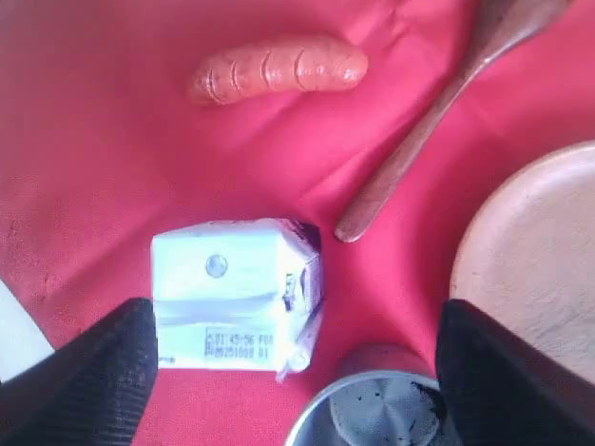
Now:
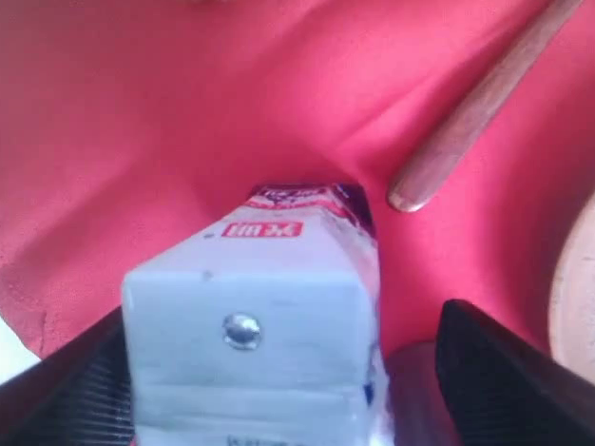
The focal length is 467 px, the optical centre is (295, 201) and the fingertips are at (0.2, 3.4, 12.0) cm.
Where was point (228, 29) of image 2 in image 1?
[225, 122]
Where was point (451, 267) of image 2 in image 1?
[381, 283]
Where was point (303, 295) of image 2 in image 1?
[250, 242]
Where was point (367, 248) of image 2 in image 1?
[305, 247]
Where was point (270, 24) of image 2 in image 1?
[253, 118]
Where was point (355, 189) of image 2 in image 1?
[310, 225]
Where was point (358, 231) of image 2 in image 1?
[303, 242]
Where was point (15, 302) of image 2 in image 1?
[59, 321]
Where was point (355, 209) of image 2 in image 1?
[305, 234]
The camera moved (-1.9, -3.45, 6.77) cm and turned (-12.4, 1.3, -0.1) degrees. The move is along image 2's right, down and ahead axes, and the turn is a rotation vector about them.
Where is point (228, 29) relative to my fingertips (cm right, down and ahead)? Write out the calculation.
Same point in image 1: (225, 122)
Lens distortion: small
Corrected for the turn = (225, 122) rotated by (12.4, -1.3, 0.1) degrees = (210, 12)
Shift in x = 210 - 228 = -18 px
Pixels from centre = 210 - 295 = -85 px
Depth = (focal length × move right - pixels from centre × move ahead) / shift = (467 × (-1.9) - (-85) × 6.77) / (-18) = (-887.3 - (-575.45)) / (-18) = -311.85 / (-18) = 17.3 cm
Right of the camera = (x - centre x) × depth / focal length = (228 - 295) × 17.3 / 467 = -2.5 cm
Down from the camera = (y - centre y) × depth / focal length = (29 - 201) × 17.3 / 467 = -6.4 cm
Offset = (right, down, depth) - fingertips = (-2.5, -6.4, 17.3) - (0.2, 3.4, 12.0) = (-2.7, -9.8, 5.3) cm
Is that point where the fingertips would close? no
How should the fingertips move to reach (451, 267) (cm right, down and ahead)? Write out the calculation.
Same point in image 1: (381, 283)
Lens distortion: small
Corrected for the turn = (381, 283) rotated by (12.4, -1.3, 0.1) degrees = (369, 181)
Shift in y = 181 - 267 = -86 px
Pixels from centre = 181 - 201 = -20 px
Depth = (focal length × move down - pixels from centre × move ahead) / shift = (467 × (-3.45) - (-20) × 6.77) / (-86) = (-1611.15 - (-135.4)) / (-86) = -1475.75 / (-86) = 17.2 cm
Right of the camera = (x - centre x) × depth / focal length = (451 - 295) × 17.2 / 467 = 5.7 cm
Down from the camera = (y - centre y) × depth / focal length = (267 - 201) × 17.2 / 467 = 2.4 cm
Offset = (right, down, depth) - fingertips = (5.7, 2.4, 17.2) - (0.2, 3.4, 12.0) = (5.5, -1.0, 5.2) cm
Is that point where the fingertips would close? no
